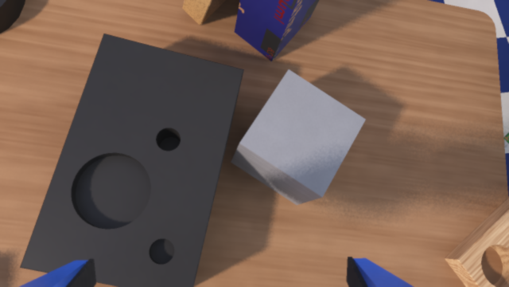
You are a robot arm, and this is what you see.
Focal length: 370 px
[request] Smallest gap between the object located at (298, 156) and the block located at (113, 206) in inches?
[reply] 0.2 inches.
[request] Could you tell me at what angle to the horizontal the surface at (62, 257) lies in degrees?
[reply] 0 degrees.
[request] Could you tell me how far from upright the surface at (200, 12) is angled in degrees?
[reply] 0 degrees.
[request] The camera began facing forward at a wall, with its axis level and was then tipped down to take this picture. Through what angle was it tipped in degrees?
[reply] 73 degrees.
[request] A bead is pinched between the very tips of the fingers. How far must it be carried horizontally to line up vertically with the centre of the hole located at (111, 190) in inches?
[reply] 2.2 inches.
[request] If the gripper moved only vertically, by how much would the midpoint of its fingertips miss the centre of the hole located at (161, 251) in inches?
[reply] 0.9 inches.
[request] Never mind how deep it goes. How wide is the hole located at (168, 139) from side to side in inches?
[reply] 0.4 inches.
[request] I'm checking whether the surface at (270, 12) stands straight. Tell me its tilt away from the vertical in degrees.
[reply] 0 degrees.
